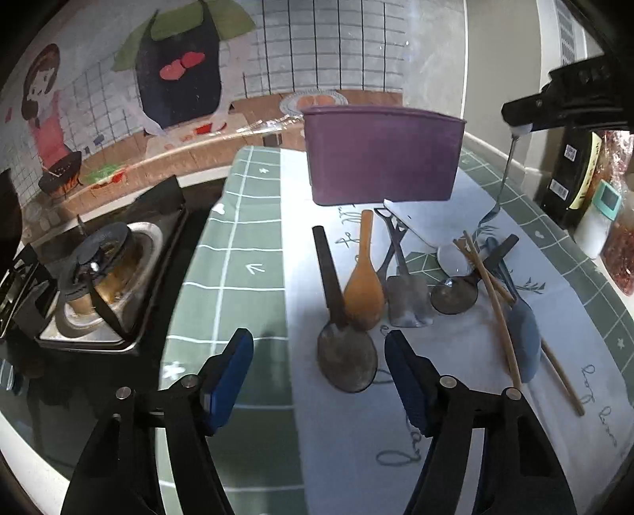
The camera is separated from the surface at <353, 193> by 26.0 cm.
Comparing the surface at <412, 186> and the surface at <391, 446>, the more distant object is the surface at <412, 186>.
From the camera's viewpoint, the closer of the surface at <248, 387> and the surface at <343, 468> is the surface at <343, 468>.
